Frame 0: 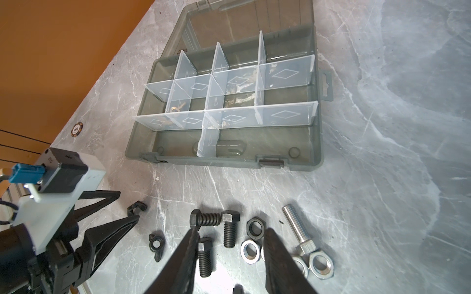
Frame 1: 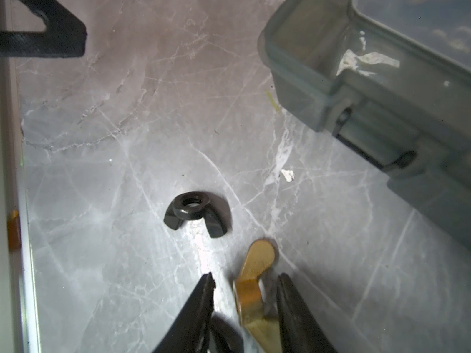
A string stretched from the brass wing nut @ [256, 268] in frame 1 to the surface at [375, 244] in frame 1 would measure 6cm.
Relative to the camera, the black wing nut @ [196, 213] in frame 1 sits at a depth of 10cm.
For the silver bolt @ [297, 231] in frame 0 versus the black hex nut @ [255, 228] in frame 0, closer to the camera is the silver bolt.
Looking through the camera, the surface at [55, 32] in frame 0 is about 44cm away.
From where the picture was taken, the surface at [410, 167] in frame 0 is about 18cm away.
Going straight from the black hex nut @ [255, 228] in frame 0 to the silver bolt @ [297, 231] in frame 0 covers 5cm.
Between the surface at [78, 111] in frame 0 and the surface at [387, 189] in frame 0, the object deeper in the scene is the surface at [78, 111] in frame 0.
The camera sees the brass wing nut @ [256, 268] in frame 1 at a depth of 10cm.
